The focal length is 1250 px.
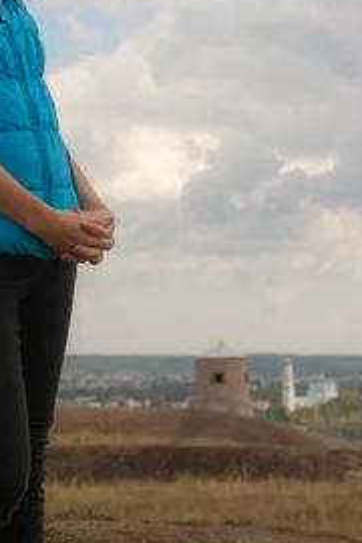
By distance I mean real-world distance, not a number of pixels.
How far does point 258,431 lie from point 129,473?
6.01 m

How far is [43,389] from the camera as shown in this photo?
3.43 metres

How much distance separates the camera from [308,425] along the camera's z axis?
64236 mm

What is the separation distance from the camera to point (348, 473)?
24362mm

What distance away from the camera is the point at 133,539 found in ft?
24.6

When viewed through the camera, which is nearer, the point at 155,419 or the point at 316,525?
the point at 316,525

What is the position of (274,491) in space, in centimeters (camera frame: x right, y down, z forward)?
(118, 280, 1603)

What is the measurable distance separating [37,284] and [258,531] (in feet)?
20.5

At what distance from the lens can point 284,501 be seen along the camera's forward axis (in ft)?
47.0

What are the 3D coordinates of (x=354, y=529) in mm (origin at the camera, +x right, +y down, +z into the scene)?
(1545, 2303, 11313)

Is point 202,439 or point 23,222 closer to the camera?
point 23,222

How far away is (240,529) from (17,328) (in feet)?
20.5

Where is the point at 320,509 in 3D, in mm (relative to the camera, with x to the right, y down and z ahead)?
(1460, 2501, 13292)

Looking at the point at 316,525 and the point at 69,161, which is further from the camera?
the point at 316,525

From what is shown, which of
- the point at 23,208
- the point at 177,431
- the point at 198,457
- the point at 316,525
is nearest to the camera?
the point at 23,208

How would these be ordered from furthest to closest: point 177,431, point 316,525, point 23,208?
point 177,431 → point 316,525 → point 23,208

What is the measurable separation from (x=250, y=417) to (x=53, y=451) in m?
9.43

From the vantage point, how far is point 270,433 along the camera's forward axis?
29104 mm

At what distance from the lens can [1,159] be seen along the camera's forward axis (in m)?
3.26

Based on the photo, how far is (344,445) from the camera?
28.4m

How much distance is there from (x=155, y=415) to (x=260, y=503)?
682 inches

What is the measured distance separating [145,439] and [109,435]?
1.25m

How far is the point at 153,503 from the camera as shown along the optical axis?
12958 mm
